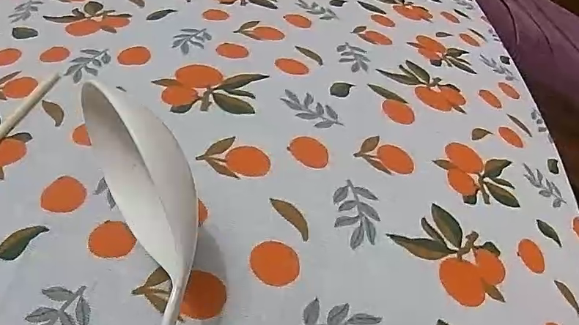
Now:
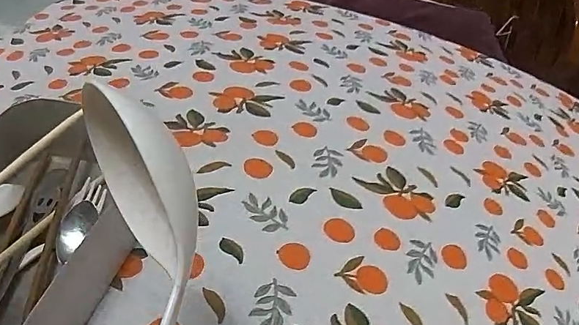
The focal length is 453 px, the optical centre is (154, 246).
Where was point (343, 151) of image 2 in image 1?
[48, 0]
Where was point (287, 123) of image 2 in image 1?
out of view
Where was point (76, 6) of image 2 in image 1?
out of view
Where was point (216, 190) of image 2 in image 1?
out of view
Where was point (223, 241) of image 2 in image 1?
out of view
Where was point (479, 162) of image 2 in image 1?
out of view
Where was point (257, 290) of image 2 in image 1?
out of view
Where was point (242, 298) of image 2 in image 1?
out of view
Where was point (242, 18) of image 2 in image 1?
out of view
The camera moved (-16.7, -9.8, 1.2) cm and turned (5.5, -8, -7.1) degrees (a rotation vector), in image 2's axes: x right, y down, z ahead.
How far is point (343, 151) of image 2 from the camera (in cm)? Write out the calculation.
Same point in image 1: (48, 0)
Lens distortion: too large to triangulate
Depth ~ 33.4 cm
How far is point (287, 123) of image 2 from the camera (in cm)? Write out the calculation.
Same point in image 1: out of view, so can't triangulate
Depth ~ 36.0 cm
